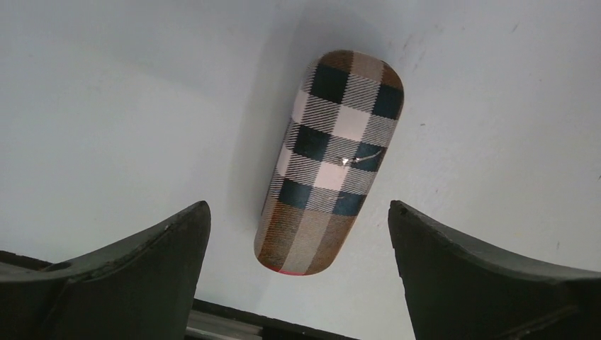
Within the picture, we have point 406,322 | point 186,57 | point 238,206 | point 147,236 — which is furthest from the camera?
point 406,322

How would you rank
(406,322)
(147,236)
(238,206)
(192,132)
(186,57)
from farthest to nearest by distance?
(406,322)
(238,206)
(192,132)
(186,57)
(147,236)

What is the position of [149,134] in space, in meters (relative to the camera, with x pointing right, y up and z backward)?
(-0.103, 0.025, -0.205)

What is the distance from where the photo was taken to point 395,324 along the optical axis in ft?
0.973

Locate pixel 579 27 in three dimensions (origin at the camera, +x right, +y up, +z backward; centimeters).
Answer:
(16.9, 8.8, -18.5)

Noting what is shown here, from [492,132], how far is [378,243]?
11.9 cm

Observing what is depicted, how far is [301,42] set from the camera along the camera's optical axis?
18.3 centimetres

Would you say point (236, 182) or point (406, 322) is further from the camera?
point (406, 322)

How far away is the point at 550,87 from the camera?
200 mm

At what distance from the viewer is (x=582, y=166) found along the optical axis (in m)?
0.227

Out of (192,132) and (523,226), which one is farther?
(523,226)

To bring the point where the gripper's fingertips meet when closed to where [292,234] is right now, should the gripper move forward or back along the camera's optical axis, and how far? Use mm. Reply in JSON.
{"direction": "forward", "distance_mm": 48}

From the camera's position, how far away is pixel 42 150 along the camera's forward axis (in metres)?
0.207

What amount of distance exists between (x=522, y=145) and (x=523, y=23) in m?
0.084

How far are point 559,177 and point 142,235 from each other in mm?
282

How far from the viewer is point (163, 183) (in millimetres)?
221

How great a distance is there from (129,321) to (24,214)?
0.222 m

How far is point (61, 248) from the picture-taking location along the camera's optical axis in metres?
0.244

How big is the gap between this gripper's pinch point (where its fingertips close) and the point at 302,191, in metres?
0.034

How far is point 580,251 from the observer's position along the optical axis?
0.264 metres

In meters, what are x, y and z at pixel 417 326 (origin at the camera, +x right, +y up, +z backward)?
(0.043, -0.058, -0.112)

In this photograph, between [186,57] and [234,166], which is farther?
[234,166]

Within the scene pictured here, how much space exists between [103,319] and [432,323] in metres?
0.095

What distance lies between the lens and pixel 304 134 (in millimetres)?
169

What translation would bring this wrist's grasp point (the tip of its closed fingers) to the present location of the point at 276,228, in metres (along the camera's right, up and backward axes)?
(-0.015, -0.019, -0.047)

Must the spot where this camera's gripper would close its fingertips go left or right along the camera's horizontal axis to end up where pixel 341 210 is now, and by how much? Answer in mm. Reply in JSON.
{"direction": "right", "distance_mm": 27}

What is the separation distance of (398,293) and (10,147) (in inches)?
12.70
